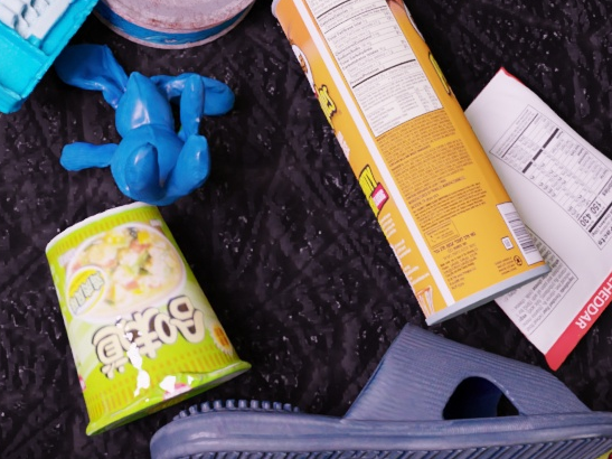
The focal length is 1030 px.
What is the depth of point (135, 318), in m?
0.534
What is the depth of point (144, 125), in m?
0.554
